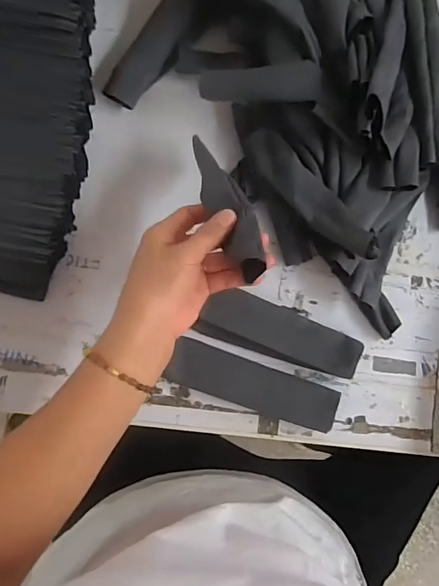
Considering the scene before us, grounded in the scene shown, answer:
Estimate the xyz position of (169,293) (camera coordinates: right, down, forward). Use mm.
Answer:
(-37, 2, 377)

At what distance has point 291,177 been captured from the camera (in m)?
0.476

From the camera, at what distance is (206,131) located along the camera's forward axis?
54.2 cm

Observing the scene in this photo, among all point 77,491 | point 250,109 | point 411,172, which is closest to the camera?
point 77,491

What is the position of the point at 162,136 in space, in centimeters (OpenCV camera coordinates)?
(-5.9, -17.2, 54.3)

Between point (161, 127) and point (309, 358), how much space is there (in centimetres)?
30.6

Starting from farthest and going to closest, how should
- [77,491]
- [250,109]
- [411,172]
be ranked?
1. [250,109]
2. [411,172]
3. [77,491]

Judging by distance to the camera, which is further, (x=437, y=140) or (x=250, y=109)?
(x=250, y=109)

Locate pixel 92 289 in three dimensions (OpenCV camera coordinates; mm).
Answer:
(-129, -1, 507)

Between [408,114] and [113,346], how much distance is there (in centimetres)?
37.6

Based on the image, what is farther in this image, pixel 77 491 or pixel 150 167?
pixel 150 167

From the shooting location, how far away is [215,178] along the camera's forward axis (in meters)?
0.438

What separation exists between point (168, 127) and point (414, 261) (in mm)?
319

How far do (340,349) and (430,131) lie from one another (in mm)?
247

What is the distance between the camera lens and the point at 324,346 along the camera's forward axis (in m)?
0.483

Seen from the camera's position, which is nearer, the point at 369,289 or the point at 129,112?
the point at 369,289

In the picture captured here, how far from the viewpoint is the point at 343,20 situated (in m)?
0.447

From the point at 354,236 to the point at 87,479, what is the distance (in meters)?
0.315

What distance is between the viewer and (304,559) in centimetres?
33.2

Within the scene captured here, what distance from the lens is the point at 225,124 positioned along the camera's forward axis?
537mm

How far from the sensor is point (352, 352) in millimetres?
469

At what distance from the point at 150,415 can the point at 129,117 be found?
0.324 metres

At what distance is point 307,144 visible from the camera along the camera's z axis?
492 mm
